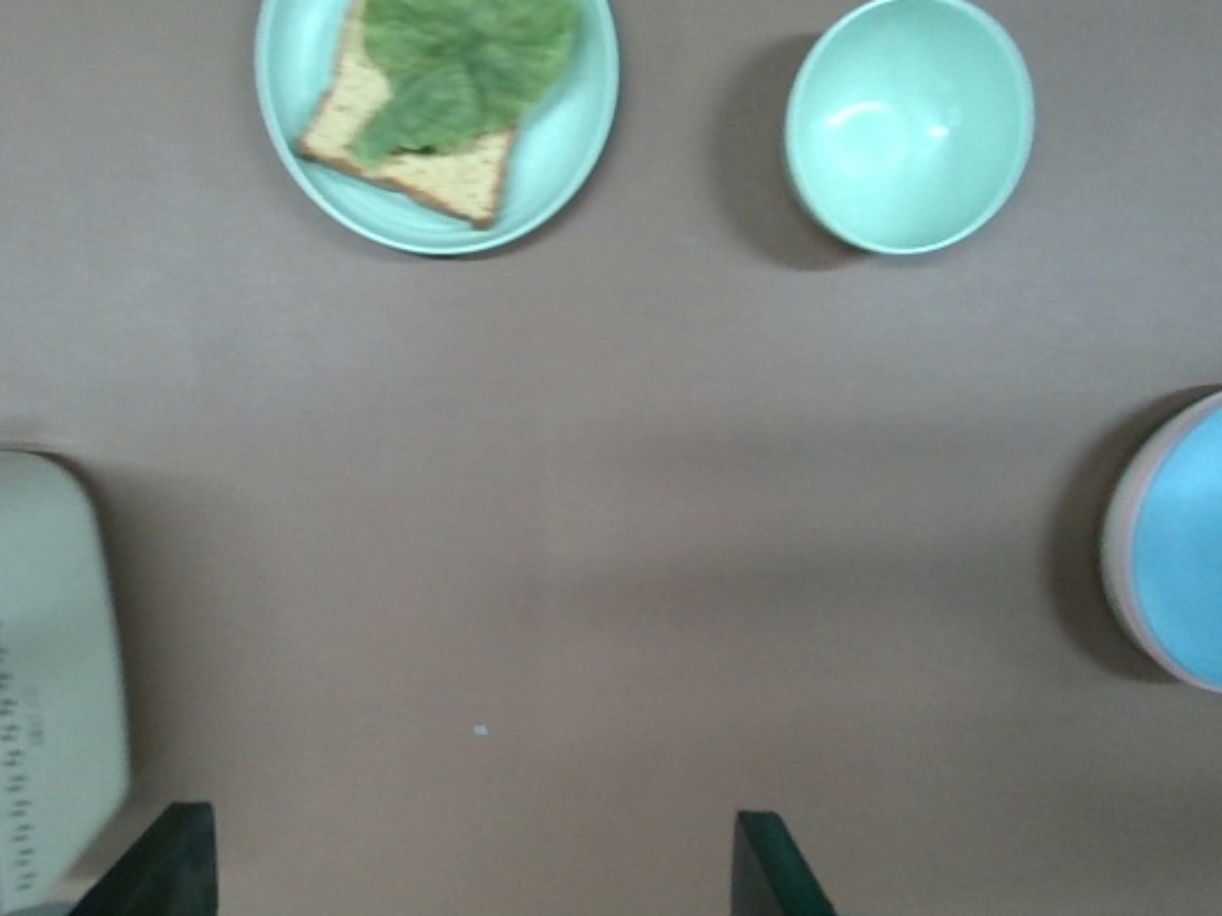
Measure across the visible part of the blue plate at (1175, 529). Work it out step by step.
Physical size ≈ 16.2 cm
Opposite edges: (1176, 416), (1176, 674)
Size in pixels = 674 - 416 = 258 px
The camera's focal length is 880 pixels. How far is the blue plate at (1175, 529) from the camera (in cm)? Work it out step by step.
Depth = focal length × physical size / size in pixels = 880 × 16.2 / 258 = 55.3 cm
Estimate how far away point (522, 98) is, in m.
0.48
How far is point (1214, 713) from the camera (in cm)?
60.2
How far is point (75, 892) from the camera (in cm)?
59.1
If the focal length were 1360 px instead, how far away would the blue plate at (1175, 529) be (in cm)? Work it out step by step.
Depth = focal length × physical size / size in pixels = 1360 × 16.2 / 258 = 85.4 cm
